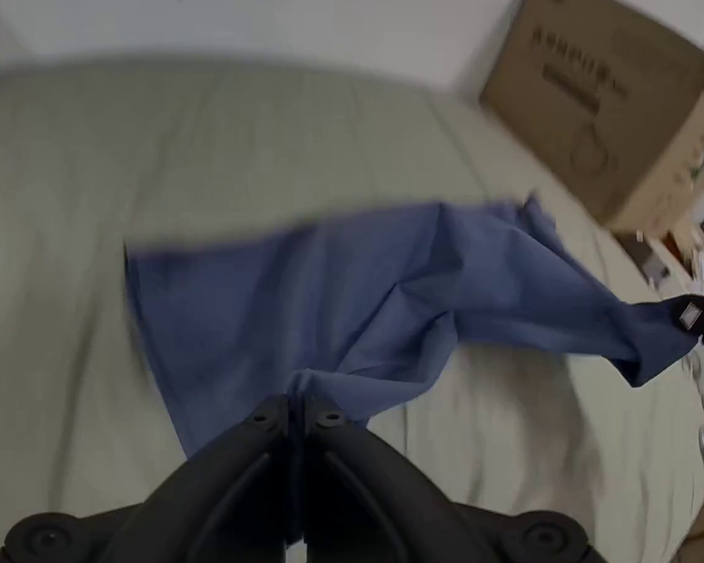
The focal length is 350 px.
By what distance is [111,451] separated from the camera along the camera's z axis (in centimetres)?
17.5

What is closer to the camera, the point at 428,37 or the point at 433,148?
the point at 433,148

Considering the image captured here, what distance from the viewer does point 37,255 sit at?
229 mm

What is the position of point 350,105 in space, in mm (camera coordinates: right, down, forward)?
(5, -328, 607)

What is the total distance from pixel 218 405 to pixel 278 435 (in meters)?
0.158

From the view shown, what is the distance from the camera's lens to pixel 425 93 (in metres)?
0.814

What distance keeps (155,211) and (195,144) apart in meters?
0.137

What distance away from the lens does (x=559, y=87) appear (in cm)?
73.1

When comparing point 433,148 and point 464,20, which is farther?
point 464,20

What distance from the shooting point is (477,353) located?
32.3cm

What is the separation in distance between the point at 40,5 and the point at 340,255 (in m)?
0.855

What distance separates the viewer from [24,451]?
145mm

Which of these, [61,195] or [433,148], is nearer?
[61,195]

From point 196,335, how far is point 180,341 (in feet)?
0.044

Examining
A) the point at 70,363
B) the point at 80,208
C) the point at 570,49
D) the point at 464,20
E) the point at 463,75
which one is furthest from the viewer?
the point at 463,75

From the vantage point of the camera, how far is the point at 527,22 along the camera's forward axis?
2.484 feet

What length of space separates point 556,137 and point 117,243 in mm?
957

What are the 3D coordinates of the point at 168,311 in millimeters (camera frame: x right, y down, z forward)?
(-142, 26, 249)

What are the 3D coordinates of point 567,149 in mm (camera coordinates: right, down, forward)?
(553, -312, 748)

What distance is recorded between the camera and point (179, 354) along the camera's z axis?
9.19 inches

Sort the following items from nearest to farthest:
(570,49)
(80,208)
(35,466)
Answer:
1. (35,466)
2. (80,208)
3. (570,49)

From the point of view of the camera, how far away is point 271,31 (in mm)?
667

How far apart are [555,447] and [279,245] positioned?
33.7cm
